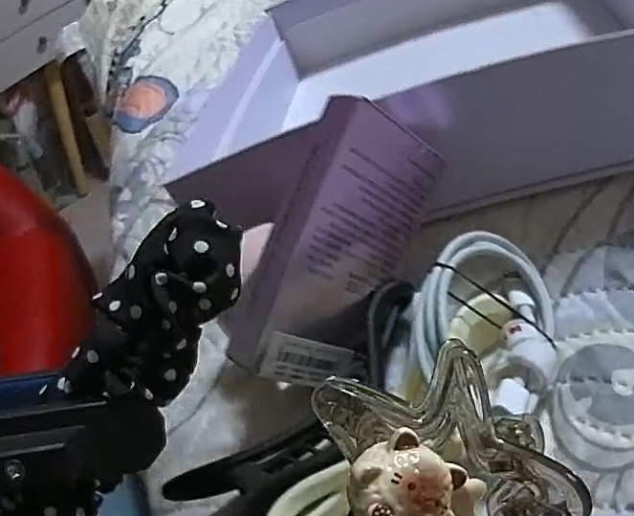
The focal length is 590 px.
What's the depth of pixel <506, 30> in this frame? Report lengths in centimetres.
33.8 cm.
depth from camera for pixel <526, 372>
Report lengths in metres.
0.162 m.
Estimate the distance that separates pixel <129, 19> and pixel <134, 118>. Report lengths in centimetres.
34.1 cm.
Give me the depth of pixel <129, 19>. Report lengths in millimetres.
709 mm.
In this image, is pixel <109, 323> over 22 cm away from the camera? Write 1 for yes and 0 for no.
0
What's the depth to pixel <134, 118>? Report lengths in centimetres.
45.5 cm.
